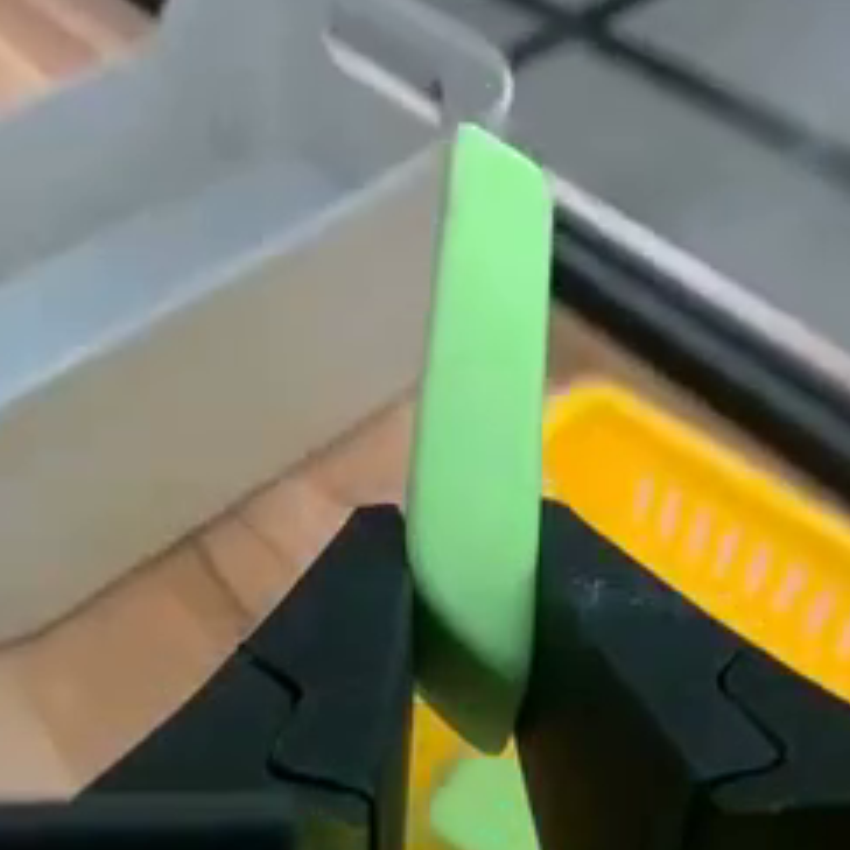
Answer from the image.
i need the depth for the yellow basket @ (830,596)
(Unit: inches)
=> 8.5in
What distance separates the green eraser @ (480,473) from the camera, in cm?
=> 9.9cm
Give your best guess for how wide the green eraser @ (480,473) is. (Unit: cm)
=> 1.1cm
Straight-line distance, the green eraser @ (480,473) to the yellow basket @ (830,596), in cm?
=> 14.5cm
